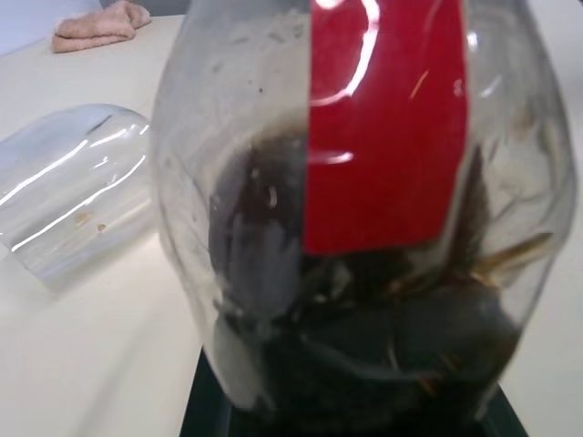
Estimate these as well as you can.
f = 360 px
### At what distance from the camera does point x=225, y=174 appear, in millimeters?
about 192 mm

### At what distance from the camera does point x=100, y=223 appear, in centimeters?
about 18.5 cm

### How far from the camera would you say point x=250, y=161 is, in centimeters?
about 19.4 cm

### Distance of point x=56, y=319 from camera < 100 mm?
no

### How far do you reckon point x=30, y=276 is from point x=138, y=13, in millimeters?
about 539 mm

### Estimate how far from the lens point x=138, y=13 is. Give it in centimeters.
about 57.5 cm

